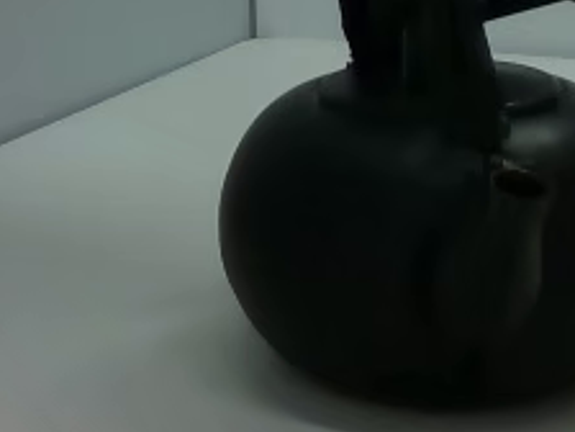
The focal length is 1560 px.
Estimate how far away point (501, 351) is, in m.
0.438
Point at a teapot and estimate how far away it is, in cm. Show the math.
Position in the image: (442, 219)
Opposite edges: (246, 312), (538, 69)
Size in the image = √((538 - 246)² + (312 - 69)²) = 380 px
Real size ≈ 11.4 cm
Distance = focal length · real size / size in the image = 1560 · 11.4 / 380 = 46.8 cm
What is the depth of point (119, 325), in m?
0.536
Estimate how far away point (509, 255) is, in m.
0.418
